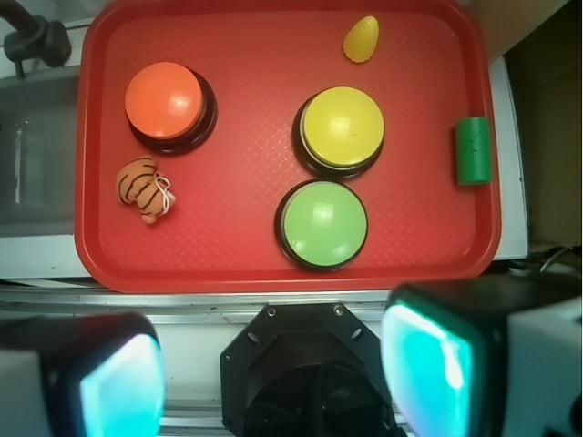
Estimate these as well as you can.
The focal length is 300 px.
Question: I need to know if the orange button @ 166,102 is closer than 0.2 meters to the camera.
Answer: no

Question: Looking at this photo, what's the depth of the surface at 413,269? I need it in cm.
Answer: 28.9 centimeters

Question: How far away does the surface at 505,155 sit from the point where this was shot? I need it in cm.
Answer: 30.4 centimeters

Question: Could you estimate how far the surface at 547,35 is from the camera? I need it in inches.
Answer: 10.3 inches

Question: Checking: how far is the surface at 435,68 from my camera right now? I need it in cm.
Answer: 30.4 centimeters

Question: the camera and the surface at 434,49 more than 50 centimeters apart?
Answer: no

